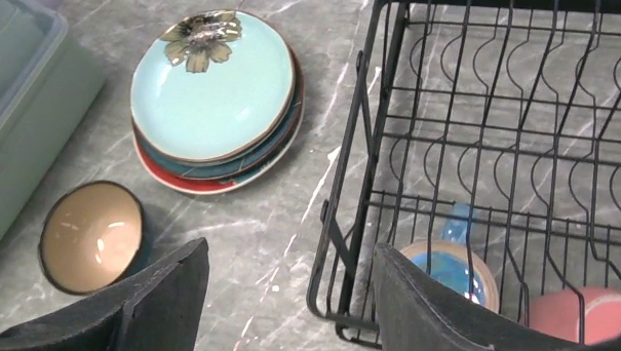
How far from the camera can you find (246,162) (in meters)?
0.490

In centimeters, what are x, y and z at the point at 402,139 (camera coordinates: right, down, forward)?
(9.6, -3.7, 46.7)

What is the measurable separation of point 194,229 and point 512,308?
34.8 cm

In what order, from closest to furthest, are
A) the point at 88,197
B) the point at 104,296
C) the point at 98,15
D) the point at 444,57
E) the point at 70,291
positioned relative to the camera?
the point at 104,296 < the point at 70,291 < the point at 88,197 < the point at 444,57 < the point at 98,15

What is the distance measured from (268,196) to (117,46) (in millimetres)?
329

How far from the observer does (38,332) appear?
0.071 meters

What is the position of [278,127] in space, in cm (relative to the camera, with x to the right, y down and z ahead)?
(-3.6, -5.3, 50.0)

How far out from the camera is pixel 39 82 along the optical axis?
1.647 ft

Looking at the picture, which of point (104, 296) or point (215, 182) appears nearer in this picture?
point (104, 296)

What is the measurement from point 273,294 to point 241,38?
11.99 inches

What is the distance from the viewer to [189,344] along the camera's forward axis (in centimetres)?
12.2

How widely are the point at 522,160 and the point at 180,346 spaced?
0.449 m

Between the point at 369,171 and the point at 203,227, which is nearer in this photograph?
the point at 369,171

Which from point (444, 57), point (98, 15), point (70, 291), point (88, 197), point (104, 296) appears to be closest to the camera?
point (104, 296)

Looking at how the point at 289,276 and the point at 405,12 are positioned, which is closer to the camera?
the point at 289,276

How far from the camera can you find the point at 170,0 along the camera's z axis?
647mm

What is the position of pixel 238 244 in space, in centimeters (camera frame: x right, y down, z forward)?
(-8.1, 7.8, 49.9)

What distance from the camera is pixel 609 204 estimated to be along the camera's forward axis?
1.457ft

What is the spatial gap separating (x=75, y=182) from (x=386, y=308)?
55.5 centimetres

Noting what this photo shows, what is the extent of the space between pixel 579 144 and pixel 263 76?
0.350 metres

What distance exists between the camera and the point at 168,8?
0.643m

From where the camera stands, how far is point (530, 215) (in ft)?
1.469

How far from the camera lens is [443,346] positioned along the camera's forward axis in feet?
0.225
